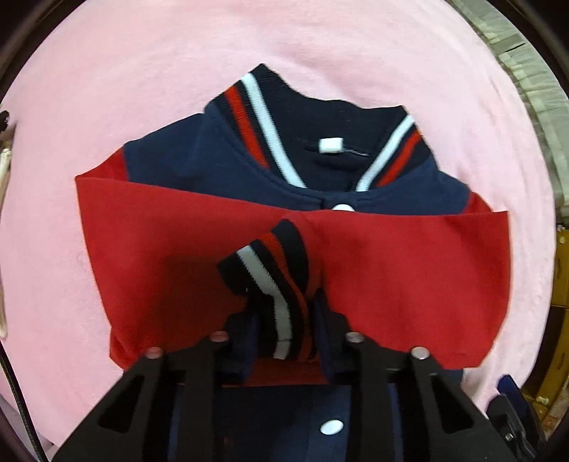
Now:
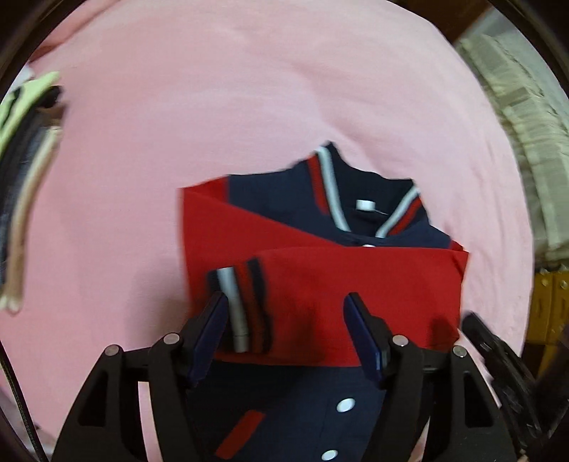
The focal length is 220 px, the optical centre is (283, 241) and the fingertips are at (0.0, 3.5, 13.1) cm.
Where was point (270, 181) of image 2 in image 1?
[170, 136]
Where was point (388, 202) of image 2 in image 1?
[370, 138]
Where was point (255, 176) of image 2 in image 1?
[153, 135]
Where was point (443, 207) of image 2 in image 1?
[452, 145]
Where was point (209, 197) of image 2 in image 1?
[104, 179]
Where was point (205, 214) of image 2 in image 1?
[100, 202]
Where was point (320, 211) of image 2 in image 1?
[257, 163]
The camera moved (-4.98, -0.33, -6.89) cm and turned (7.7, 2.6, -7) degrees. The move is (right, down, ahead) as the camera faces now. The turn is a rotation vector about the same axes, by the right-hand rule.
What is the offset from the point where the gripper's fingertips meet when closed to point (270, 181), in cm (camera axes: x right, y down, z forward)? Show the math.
In image 1: (170, 136)
Lens distortion: too large to triangulate
Depth ≈ 17.6 cm
Right of the camera = (x - centre x) × depth / focal length = (270 - 283) × 17.6 / 220 = -1.0 cm
Down from the camera = (y - centre y) × depth / focal length = (181 - 241) × 17.6 / 220 = -4.8 cm
Offset = (right, down, depth) - fingertips = (-1.0, -4.8, 17.6) - (0.0, 3.5, 13.1) = (-1.0, -8.3, 4.5) cm
Between the fingers? no
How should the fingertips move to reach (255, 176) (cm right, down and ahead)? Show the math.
In image 1: (153, 135)
Lens distortion: too large to triangulate
Depth ≈ 17.5 cm
Right of the camera ≈ -2.4 cm
Down from the camera ≈ -5.3 cm
Offset = (right, down, depth) - fingertips = (-2.4, -5.3, 17.5) - (0.0, 3.5, 13.1) = (-2.4, -8.8, 4.4) cm
Between the fingers? no
